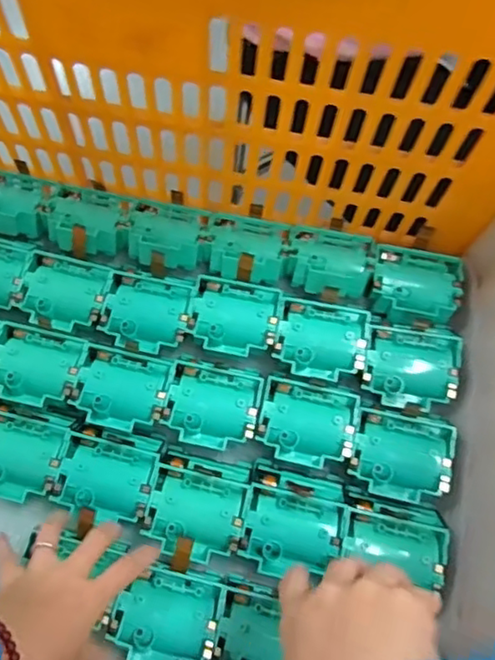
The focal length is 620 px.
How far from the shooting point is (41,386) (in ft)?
1.60

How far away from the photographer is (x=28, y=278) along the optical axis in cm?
52.1

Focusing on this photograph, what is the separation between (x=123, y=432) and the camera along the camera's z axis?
0.49 m

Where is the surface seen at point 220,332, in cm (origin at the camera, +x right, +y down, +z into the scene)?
(-2.3, 0.2, 51.6)

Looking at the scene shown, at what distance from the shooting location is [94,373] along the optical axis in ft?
1.61

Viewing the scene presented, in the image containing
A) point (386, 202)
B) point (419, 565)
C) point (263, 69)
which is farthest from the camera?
point (386, 202)

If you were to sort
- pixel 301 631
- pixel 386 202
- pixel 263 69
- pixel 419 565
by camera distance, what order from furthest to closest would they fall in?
pixel 386 202 > pixel 419 565 > pixel 263 69 > pixel 301 631

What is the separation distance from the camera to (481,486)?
0.47 meters

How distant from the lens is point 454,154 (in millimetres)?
446

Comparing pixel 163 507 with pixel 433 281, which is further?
pixel 433 281

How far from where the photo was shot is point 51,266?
0.53 meters

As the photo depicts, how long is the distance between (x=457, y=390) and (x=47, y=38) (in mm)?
405

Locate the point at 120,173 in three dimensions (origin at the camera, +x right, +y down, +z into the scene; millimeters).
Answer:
(-112, -138, 540)

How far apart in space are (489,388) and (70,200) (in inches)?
15.20

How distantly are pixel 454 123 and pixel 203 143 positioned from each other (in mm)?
182

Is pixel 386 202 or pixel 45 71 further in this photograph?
pixel 386 202

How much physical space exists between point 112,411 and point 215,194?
0.687 ft

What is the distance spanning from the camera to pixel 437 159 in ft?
1.51

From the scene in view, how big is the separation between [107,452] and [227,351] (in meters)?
0.14

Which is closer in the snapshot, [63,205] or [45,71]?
[45,71]

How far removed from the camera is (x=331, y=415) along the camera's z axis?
1.629ft

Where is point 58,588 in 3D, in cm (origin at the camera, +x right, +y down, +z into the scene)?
(-12.0, 16.3, 38.2)

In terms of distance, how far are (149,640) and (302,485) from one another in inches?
6.20
